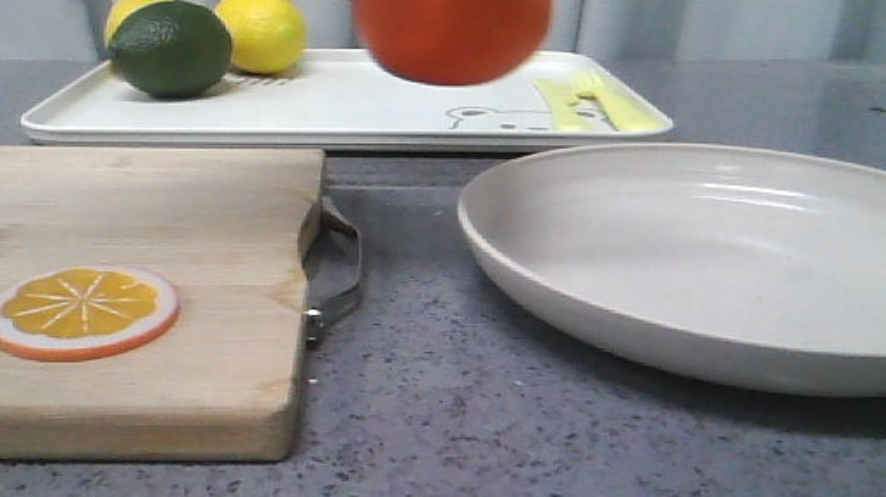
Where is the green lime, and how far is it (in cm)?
(160, 49), 56.5 cm
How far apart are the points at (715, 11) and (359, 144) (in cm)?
49.4
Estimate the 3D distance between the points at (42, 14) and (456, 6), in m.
0.546
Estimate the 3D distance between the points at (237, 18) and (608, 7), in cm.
32.8
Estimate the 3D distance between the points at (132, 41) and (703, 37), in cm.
53.8
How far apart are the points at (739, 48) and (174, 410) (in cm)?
74.4
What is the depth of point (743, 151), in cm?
38.8
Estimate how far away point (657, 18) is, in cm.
79.0
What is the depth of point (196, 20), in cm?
58.3
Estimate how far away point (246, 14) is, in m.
0.643
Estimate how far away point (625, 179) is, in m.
0.396
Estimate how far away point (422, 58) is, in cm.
30.6
